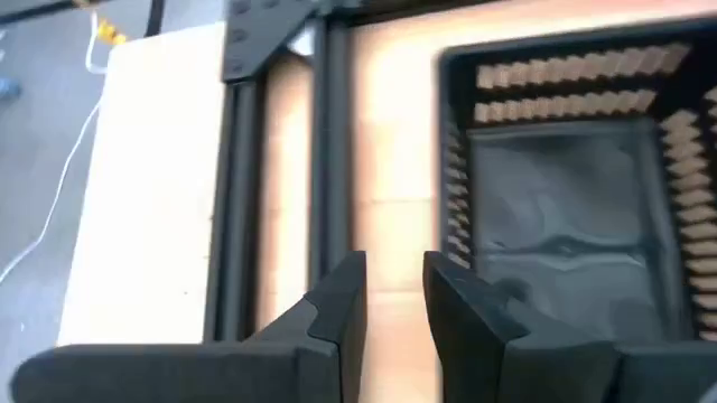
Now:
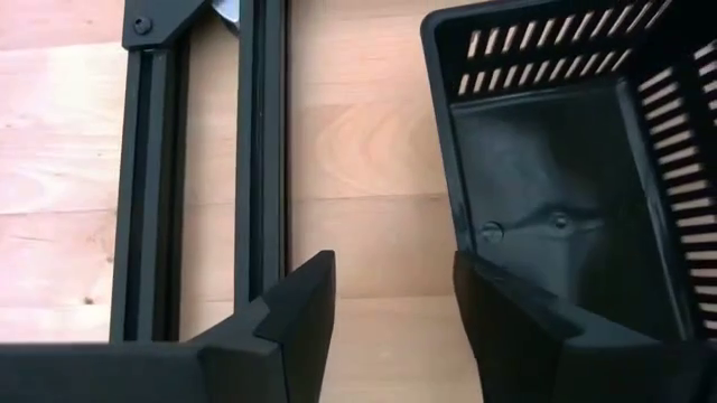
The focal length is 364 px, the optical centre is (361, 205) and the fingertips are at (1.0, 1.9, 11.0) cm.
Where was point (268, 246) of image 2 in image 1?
[334, 242]
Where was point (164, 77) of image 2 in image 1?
[251, 104]
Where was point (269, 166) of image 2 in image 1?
[336, 172]
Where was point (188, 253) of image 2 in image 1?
[268, 254]
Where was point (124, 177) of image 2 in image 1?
[219, 190]
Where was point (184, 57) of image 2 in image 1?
[266, 88]
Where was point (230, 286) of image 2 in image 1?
[301, 283]
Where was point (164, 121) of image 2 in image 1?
[251, 139]
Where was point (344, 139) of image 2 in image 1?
[401, 149]
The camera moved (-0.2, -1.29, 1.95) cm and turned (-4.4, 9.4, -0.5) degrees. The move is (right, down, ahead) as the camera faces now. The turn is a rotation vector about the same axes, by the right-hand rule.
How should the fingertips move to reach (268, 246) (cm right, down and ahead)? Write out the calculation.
Same point in image 1: (334, 242)
Lens distortion: small
Without the rotation = (334, 242) rotated by (4.4, -9.4, 0.5) degrees = (273, 214)
Disparity in y = 214 − 246 = -32 px
Pixels from centre = 214 − 205 = 9 px
Depth = (focal length × move down − pixels from centre × move ahead) / disparity = (364 × (-1.29) − 9 × 1.95) / (-32) = (-469.56 − 17.55) / (-32) = -487.11 / (-32) = 15.2 cm
Right of the camera = (x − centre x) × depth / focal length = (268 − 361) × 15.2 / 364 = -3.9 cm
Down from the camera = (y − centre y) × depth / focal length = (246 − 205) × 15.2 / 364 = 1.7 cm
From the fingertips = (right, down, depth) − fingertips = (-3.9, 1.7, 15.2) − (1.0, 1.9, 11.0) = (-4.9, -0.2, 4.2) cm
Is that point where the fingertips would close? no
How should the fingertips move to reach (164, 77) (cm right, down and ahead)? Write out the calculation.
Same point in image 1: (251, 104)
Lens distortion: small, but the point shifts too little to triangulate reliably
Depth by eye ≈ 16.6 cm
Right of the camera = (x − centre x) × depth / focal length = (164 − 361) × 16.6 / 364 = -9.0 cm
Down from the camera = (y − centre y) × depth / focal length = (77 − 205) × 16.6 / 364 = -5.8 cm
From the fingertips = (right, down, depth) − fingertips = (-9.0, -5.8, 16.6) − (1.0, 1.9, 11.0) = (-10.0, -7.7, 5.6) cm
Is that point where the fingertips would close? no
